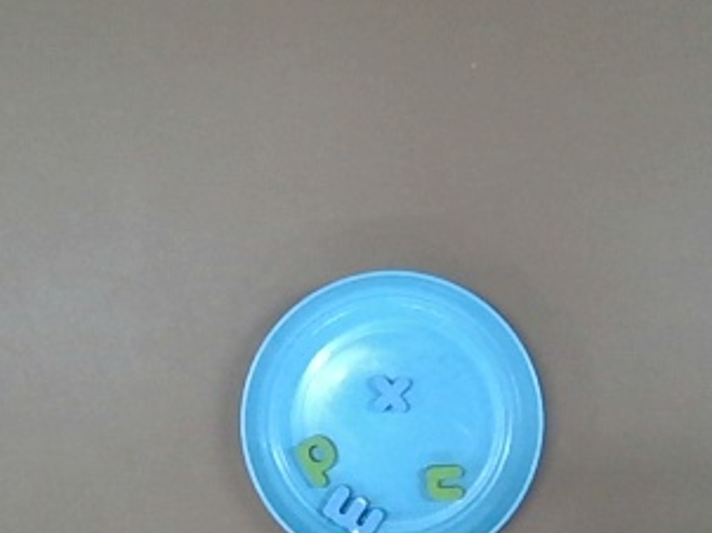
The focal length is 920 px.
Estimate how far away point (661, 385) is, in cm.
63.0
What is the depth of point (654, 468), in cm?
62.8
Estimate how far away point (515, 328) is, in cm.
63.0
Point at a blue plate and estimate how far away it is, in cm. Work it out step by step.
Pixel: (392, 395)
Opposite edges: (244, 422), (543, 422)
Apparent size = 543 - 244 = 299 px
True size: about 19.8 cm
Depth = focal length * true size / apparent size = 920 * 19.8 / 299 = 60.9 cm
